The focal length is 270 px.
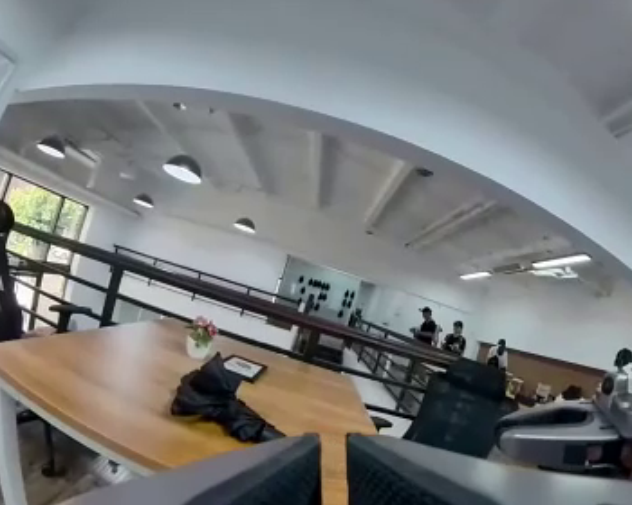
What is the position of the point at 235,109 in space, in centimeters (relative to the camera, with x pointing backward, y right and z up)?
(-179.5, -54.8, 99.4)

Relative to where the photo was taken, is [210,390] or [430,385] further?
[430,385]

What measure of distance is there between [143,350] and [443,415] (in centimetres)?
140.8

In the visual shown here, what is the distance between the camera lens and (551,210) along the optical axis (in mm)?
1558

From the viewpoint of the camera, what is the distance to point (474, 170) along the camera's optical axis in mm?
1569

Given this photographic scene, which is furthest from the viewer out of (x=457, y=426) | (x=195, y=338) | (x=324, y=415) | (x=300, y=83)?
(x=300, y=83)

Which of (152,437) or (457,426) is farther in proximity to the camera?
(457,426)

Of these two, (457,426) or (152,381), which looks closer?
(152,381)

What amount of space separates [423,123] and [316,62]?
2.623 feet

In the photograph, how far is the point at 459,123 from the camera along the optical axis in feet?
5.365

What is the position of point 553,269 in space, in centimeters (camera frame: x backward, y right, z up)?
(-365.8, 395.4, -13.2)

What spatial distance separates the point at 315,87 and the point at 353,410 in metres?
1.790

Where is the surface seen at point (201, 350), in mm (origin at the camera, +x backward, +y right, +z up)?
(-848, -394, -323)

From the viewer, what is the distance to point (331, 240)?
566.7cm

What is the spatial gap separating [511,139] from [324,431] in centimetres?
213.4

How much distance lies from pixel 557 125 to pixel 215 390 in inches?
109.24

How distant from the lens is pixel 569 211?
1564mm

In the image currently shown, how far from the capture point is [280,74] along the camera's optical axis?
1660 millimetres

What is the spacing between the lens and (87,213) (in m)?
5.492

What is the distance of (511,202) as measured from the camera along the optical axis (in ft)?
5.525

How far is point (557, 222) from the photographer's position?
1.597m

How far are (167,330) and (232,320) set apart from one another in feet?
16.598

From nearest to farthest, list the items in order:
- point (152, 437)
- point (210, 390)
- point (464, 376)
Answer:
point (152, 437)
point (210, 390)
point (464, 376)
